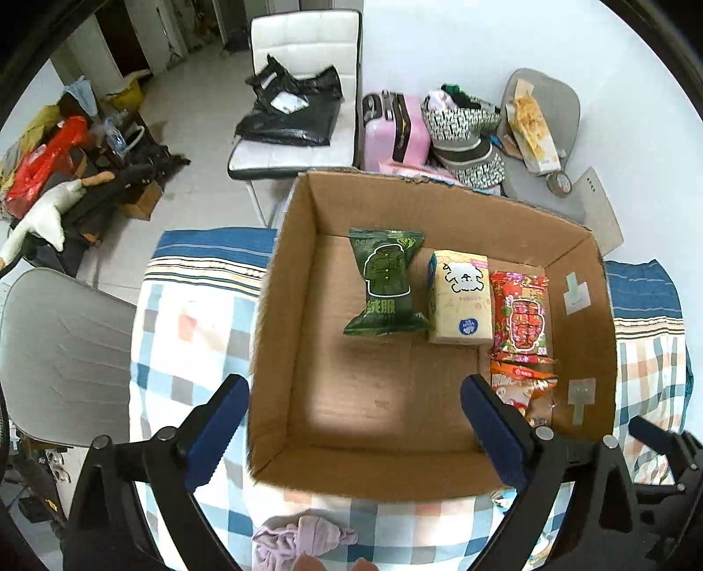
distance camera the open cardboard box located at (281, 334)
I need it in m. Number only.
0.215
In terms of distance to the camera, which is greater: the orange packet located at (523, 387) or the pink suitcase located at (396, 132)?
pink suitcase
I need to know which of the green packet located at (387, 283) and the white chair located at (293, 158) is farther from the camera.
white chair
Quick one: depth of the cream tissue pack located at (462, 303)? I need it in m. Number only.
0.250
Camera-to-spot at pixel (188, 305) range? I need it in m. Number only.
0.283
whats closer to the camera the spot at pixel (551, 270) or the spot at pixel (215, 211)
spot at pixel (551, 270)
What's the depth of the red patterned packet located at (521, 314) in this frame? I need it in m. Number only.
0.263
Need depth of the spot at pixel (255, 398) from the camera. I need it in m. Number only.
0.163
